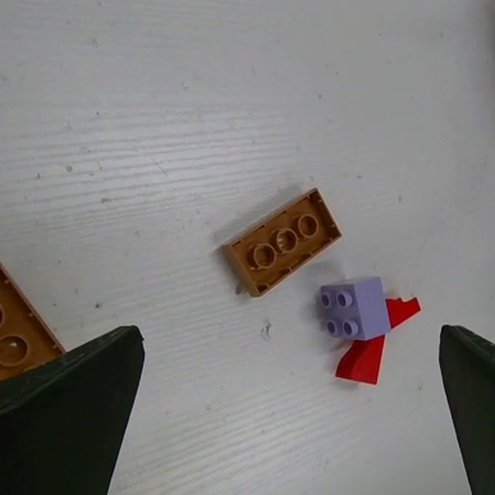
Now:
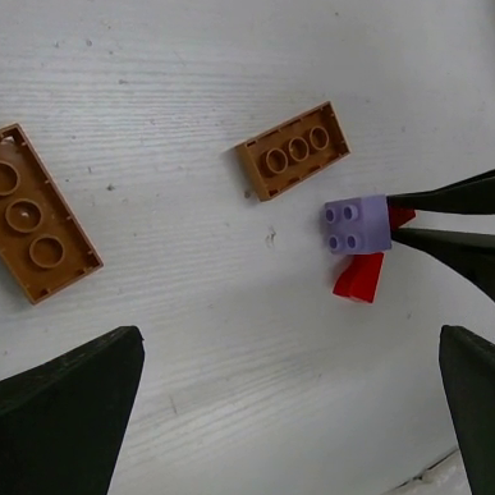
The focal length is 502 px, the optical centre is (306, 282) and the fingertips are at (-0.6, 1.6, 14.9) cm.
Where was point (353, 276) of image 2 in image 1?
[355, 359]
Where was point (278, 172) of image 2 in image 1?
[266, 266]
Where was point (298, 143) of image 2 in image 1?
[286, 234]
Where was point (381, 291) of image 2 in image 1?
[385, 372]
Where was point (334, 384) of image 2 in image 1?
[343, 469]
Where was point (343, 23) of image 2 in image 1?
[328, 102]
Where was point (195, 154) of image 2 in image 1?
[181, 259]
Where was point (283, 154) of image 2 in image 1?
[270, 247]
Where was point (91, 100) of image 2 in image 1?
[75, 223]
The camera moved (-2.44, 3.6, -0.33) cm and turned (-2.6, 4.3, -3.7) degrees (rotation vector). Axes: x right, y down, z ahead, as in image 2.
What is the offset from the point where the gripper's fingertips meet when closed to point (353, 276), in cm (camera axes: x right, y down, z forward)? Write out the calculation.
Same point in image 1: (355, 359)
Lens distortion: small
Without the rotation = (355, 359) rotated by (2.6, -4.3, 3.7) degrees = (313, 337)
Disparity in y = 337 - 276 = 61 px
Pixels from centre = 337 - 282 = 55 px
Depth = (focal length * move down - pixels from centre * move ahead) / disparity = (502 * 3.6 - 55 * (-0.33)) / 61 = (1807.2 - (-18.15)) / 61 = 1825.35 / 61 = 29.9 cm
Right of the camera = (x - centre x) * depth / focal length = (353 - 306) * 29.9 / 502 = 2.8 cm
Down from the camera = (y - centre y) * depth / focal length = (276 - 282) * 29.9 / 502 = -0.4 cm
From the fingertips = (right, down, depth) - fingertips = (2.8, -0.4, 29.9) - (-0.6, 1.6, 14.9) = (3.4, -2.0, 15.0) cm
If I closed now, would that point be between the fingertips? no
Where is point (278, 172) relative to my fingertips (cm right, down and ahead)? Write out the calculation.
Same point in image 1: (266, 266)
Lens distortion: small
Without the rotation = (266, 266) rotated by (2.6, -4.3, 3.7) degrees = (230, 239)
Disparity in y = 239 - 172 = 67 px
Pixels from centre = 239 - 282 = -43 px
Depth = (focal length * move down - pixels from centre * move ahead) / disparity = (502 * 3.6 - (-43) * (-0.33)) / 67 = (1807.2 - 14.19) / 67 = 1793.01 / 67 = 26.8 cm
Right of the camera = (x - centre x) * depth / focal length = (278 - 306) * 26.8 / 502 = -1.5 cm
Down from the camera = (y - centre y) * depth / focal length = (172 - 282) * 26.8 / 502 = -5.9 cm
From the fingertips = (right, down, depth) - fingertips = (-1.5, -5.9, 26.8) - (-0.6, 1.6, 14.9) = (-0.9, -7.5, 11.9) cm
If I closed now, would that point be between the fingertips? no
